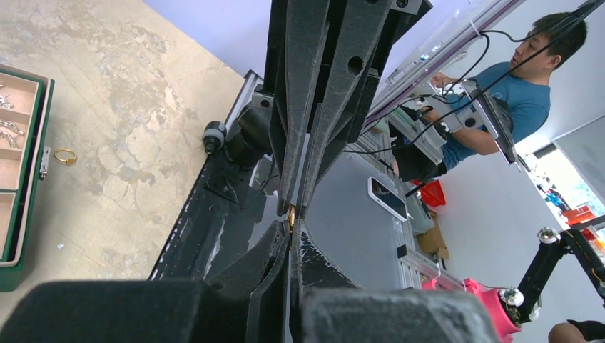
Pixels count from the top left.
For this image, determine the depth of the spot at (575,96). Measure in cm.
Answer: About 228.2 cm.
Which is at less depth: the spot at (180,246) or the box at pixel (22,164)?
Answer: The box at pixel (22,164).
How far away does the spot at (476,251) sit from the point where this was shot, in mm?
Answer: About 2456 mm.
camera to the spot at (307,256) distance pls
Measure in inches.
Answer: About 3.7 in.
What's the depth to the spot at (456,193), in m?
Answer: About 2.789 m.
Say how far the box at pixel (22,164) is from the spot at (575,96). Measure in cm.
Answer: About 309.1 cm.
